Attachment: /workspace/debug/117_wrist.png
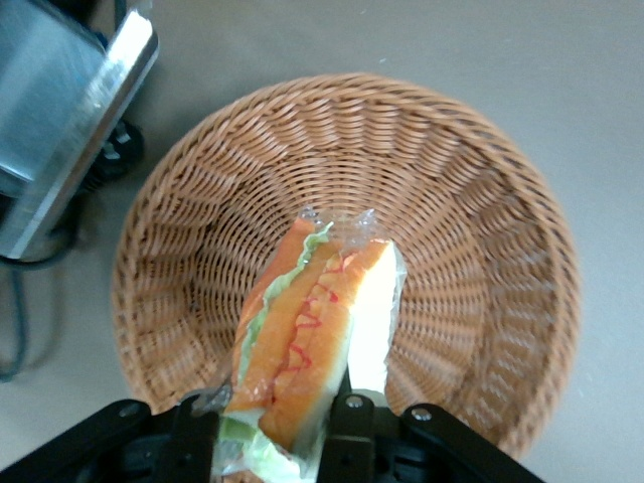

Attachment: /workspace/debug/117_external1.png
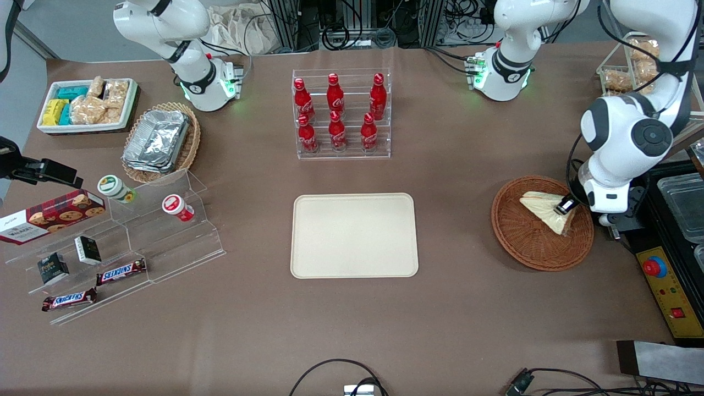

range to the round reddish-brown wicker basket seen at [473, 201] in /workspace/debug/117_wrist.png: 264 millimeters
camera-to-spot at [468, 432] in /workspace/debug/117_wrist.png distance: 102 millimeters
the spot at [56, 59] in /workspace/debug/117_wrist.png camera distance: 227 millimeters
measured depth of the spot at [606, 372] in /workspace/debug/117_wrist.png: 297 millimeters
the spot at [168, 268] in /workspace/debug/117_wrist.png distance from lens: 270 millimeters
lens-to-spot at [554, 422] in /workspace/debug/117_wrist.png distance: 303 millimeters
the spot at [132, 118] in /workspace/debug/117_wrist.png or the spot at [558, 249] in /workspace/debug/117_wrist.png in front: the spot at [558, 249] in /workspace/debug/117_wrist.png
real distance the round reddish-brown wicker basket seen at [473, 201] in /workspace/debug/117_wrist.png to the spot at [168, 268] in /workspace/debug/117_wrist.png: 214 millimeters
